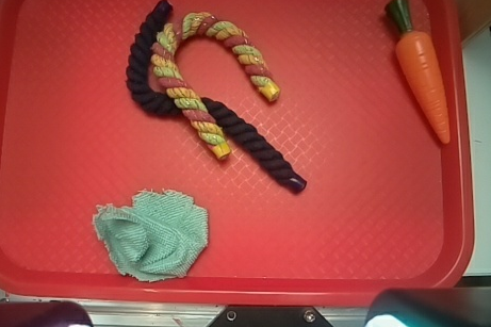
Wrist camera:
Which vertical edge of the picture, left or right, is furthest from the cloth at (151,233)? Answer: right
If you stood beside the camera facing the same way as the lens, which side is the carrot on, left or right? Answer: right
